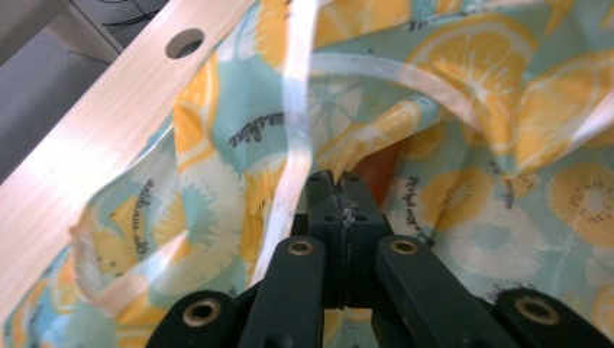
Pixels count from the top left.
what is distance between pixel (x=368, y=228) and pixel (x=333, y=293)
Report lengths in centimetres. Digits only.
2
How far is pixel (x=445, y=289) away from pixel (x=91, y=305)? Report lengths in centimetres. Digits only.
19
For pixel (x=290, y=177) and pixel (x=91, y=305), which is farther from the camera?
pixel (x=91, y=305)
Tell me which of pixel (x=138, y=26) and pixel (x=445, y=289) is more distant from the lens.
pixel (x=138, y=26)
Can you tell me whether pixel (x=551, y=244) or pixel (x=333, y=293) is closer to the camera?
pixel (x=333, y=293)
Estimate the true distance between pixel (x=138, y=26) and pixel (x=290, y=177). Report lengths in centimetres. Digits only.
197
Can you tell how far pixel (x=368, y=228) is from the camera? Report lengths in centimetres. Digits only.
8
